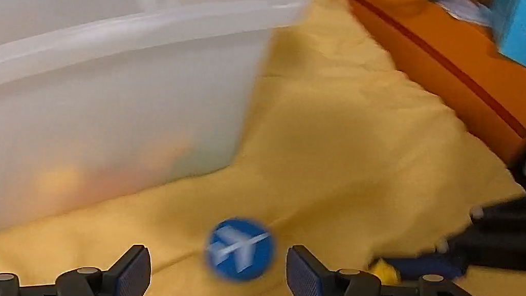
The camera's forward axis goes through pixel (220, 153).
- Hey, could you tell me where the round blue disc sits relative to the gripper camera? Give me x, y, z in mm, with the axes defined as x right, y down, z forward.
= 12, 44, 202
